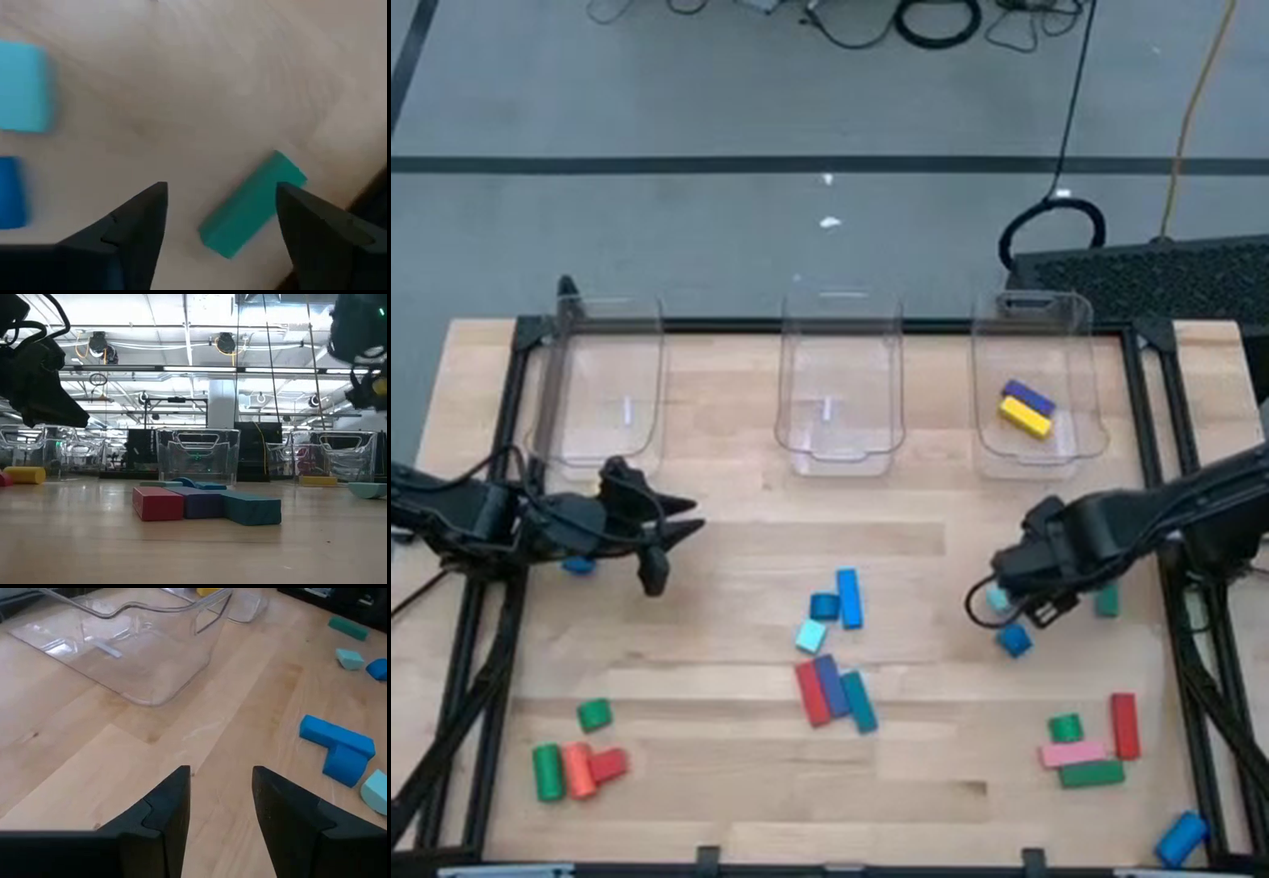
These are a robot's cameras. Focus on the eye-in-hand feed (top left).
What lateral offset do the fingertips have to make up to be aligned with the light blue square block seen at (6,83)? [centimeters]
Answer: 9.0 cm left
What lateral offset do the fingertips have to make up to be aligned with the green rectangular bar seen at (251,204)? [centimeters]
Answer: 2.3 cm right
From where this photo was taken, how far away is the green rectangular bar seen at (251,204)? [centimeters]
Answer: 16.5 cm
